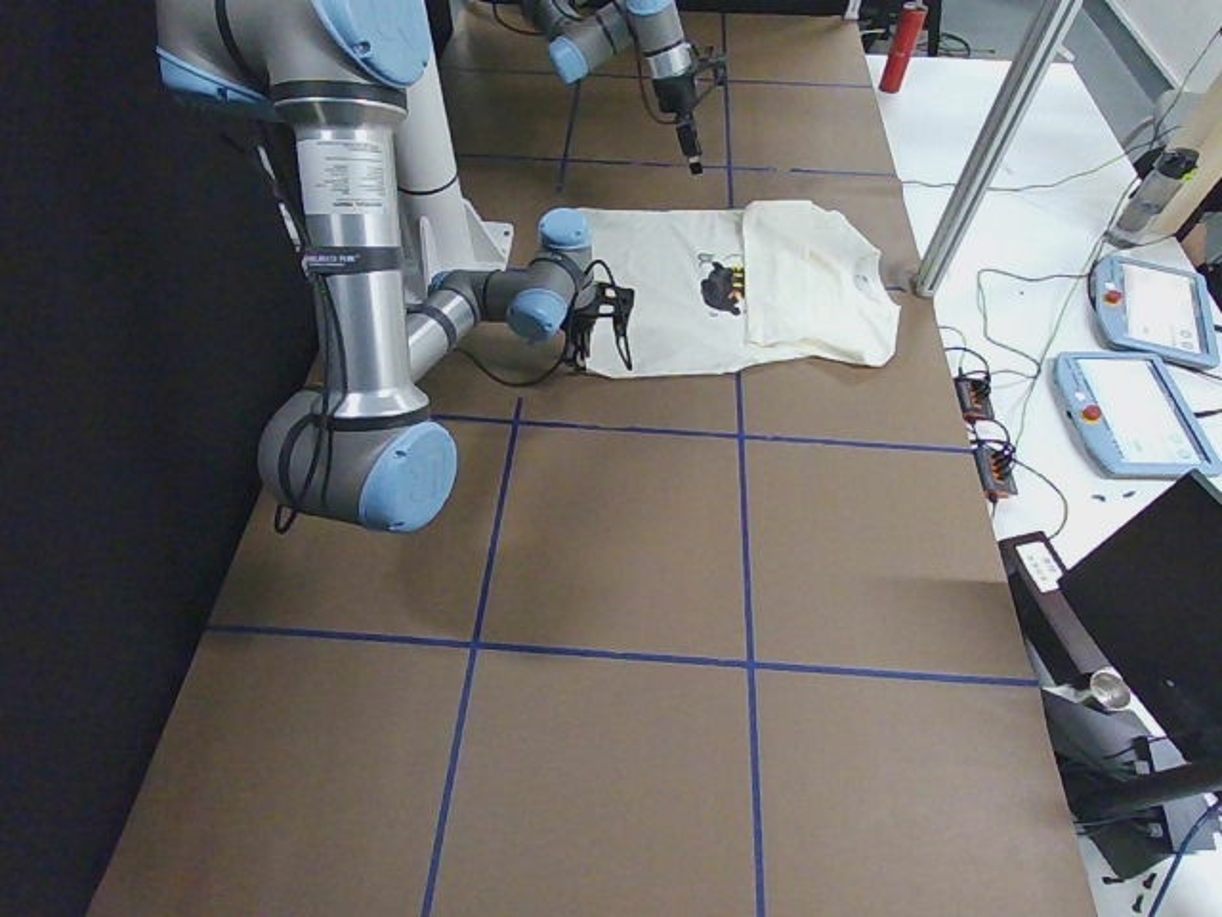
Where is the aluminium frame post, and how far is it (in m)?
(1045, 33), 1.022 m
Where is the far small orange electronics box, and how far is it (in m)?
(972, 392), 1.382 m
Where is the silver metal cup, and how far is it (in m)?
(1108, 684), 1.070 m
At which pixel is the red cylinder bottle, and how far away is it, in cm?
(911, 27), 195.1 cm
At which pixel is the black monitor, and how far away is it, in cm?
(1150, 595), 86.9 cm
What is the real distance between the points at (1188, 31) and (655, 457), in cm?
393.5
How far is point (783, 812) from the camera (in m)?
0.897
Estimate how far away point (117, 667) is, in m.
0.922
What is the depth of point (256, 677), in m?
0.995
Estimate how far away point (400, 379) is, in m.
0.697
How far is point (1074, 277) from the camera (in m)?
1.615
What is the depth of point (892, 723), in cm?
95.8
